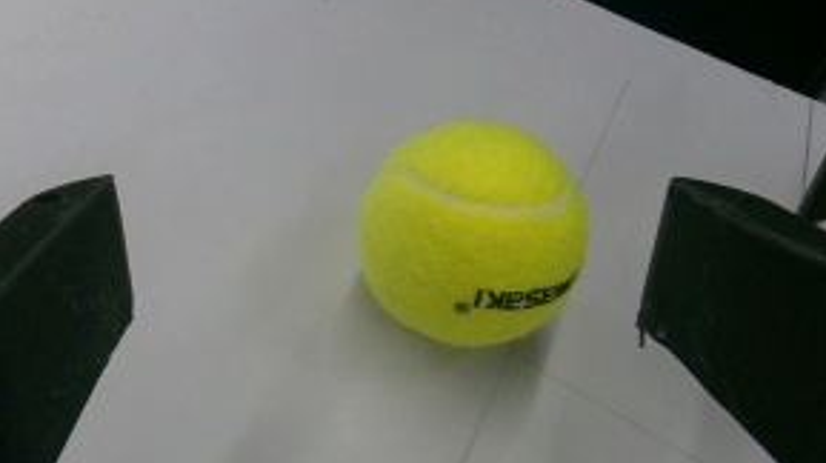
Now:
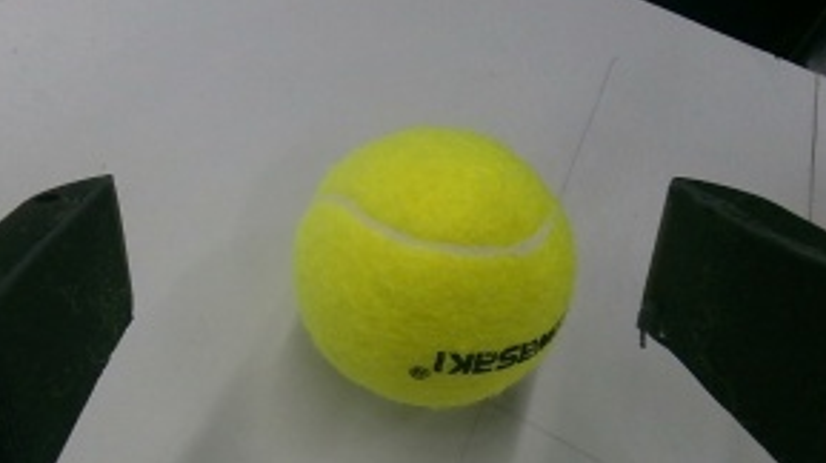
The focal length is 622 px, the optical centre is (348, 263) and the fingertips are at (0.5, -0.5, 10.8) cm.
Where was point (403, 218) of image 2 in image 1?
[452, 184]
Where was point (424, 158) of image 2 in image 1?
[468, 141]
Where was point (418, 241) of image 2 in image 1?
[464, 201]
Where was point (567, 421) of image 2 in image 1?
[582, 374]
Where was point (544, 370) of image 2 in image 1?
[561, 333]
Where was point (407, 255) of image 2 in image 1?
[455, 212]
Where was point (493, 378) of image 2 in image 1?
[520, 318]
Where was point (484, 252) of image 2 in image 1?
[515, 211]
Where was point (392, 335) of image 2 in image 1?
[442, 275]
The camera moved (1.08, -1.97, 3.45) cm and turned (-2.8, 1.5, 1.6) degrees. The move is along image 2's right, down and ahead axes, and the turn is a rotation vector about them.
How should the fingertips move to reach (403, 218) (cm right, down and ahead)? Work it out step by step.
Same point in image 1: (452, 184)
Lens distortion: small
Without the rotation = (452, 184) rotated by (2.8, -1.5, -1.6) degrees = (433, 151)
Shift in y = 151 - 218 = -67 px
Pixels from centre = 151 - 263 = -112 px
Depth = (focal length * move down - pixels from centre * move ahead) / shift = (622 * (-1.97) - (-112) * 3.45) / (-67) = (-1225.34 - (-386.4)) / (-67) = -838.94 / (-67) = 12.5 cm
Right of the camera = (x - centre x) * depth / focal length = (403 - 348) * 12.5 / 622 = 1.1 cm
Down from the camera = (y - centre y) * depth / focal length = (218 - 263) * 12.5 / 622 = -0.9 cm
From the fingertips = (right, down, depth) - fingertips = (1.1, -0.9, 12.5) - (0.5, -0.5, 10.8) = (0.6, -0.4, 1.7) cm
Would closing now pinch that exact spot? no
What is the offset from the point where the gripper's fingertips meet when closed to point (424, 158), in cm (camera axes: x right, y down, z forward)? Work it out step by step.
Same point in image 1: (468, 141)
Lens distortion: small
Without the rotation = (468, 141) rotated by (2.8, -1.5, -1.6) degrees = (449, 107)
Shift in y = 107 - 158 = -51 px
Pixels from centre = 107 - 263 = -156 px
Depth = (focal length * move down - pixels from centre * move ahead) / shift = (622 * (-1.97) - (-156) * 3.45) / (-51) = (-1225.34 - (-538.2)) / (-51) = -687.14 / (-51) = 13.5 cm
Right of the camera = (x - centre x) * depth / focal length = (424 - 348) * 13.5 / 622 = 1.6 cm
Down from the camera = (y - centre y) * depth / focal length = (158 - 263) * 13.5 / 622 = -2.3 cm
From the fingertips = (right, down, depth) - fingertips = (1.6, -2.3, 13.5) - (0.5, -0.5, 10.8) = (1.1, -1.8, 2.7) cm
Would closing now pinch that exact spot? no
